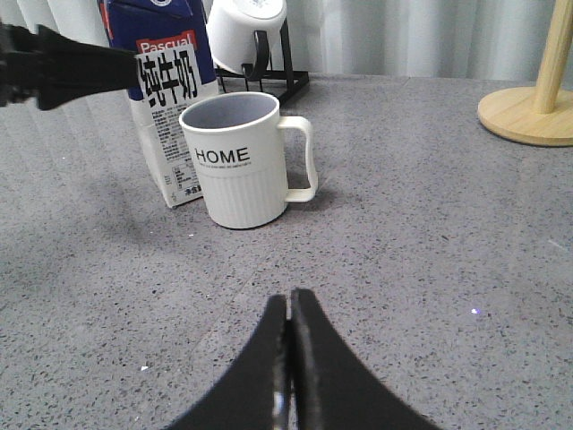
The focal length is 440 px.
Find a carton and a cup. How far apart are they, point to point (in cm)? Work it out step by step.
Carton: pixel (166, 107), depth ≈ 37.3 cm
Cup: pixel (240, 160), depth ≈ 33.6 cm
Gap in the image plane ≈ 8.2 cm
Depth gap = 37.3 − 33.6 = 3.7 cm
Total distance = √(gap in the image plane² + depth gap²) = √(8.2² + 3.7²) = 9.0 cm
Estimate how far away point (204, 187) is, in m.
0.368
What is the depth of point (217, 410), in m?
0.066
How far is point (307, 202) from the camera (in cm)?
40.0
